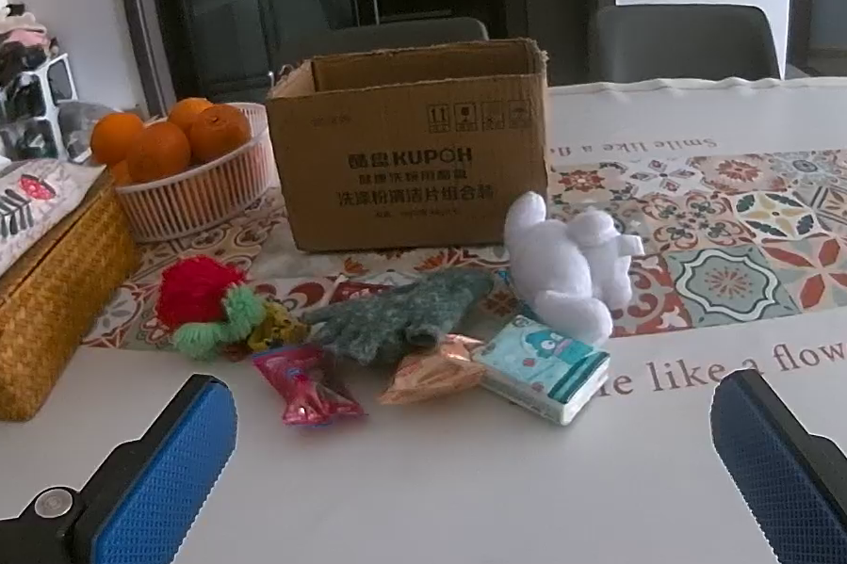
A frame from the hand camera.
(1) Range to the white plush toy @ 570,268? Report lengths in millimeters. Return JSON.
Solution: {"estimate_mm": 392}
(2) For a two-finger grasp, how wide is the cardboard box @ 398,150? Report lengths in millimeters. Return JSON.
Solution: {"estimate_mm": 226}
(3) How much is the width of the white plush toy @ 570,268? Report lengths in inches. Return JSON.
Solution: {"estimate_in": 3.6}
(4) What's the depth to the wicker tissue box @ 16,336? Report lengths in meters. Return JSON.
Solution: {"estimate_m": 0.337}
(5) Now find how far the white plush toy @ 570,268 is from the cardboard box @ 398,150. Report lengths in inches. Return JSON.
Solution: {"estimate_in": 6.8}
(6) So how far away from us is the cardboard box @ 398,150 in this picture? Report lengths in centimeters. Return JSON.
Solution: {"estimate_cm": 46.7}
